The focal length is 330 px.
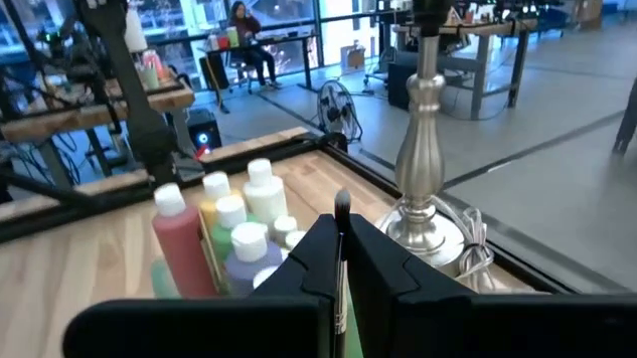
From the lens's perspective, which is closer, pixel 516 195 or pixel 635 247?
pixel 635 247

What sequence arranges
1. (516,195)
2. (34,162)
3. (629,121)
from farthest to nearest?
(629,121) > (516,195) > (34,162)

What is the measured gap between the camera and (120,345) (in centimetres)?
3.4

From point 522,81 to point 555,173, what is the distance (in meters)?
2.431

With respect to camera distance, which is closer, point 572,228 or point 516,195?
point 572,228

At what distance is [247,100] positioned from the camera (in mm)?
4546

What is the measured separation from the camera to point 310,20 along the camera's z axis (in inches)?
192.42

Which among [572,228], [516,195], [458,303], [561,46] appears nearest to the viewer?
[458,303]

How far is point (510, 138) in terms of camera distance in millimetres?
2799

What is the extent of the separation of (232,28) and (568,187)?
390.7cm

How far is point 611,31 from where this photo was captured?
17.943ft

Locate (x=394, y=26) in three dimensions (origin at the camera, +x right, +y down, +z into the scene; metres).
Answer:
(0.945, -1.884, 4.001)

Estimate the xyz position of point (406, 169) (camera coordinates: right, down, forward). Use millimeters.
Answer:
(106, -12, 397)

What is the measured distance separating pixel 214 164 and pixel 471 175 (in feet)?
6.757

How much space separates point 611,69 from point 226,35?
4914mm

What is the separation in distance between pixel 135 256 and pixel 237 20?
439.9 cm

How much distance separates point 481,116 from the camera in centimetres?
330.4

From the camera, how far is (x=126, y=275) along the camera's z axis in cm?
48.6

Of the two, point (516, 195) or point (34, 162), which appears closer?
point (34, 162)

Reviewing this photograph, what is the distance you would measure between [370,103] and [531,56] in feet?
10.078

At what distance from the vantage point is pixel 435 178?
388mm

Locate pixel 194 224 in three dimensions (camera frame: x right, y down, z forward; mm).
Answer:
(-136, 50, 358)

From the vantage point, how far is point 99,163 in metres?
2.632
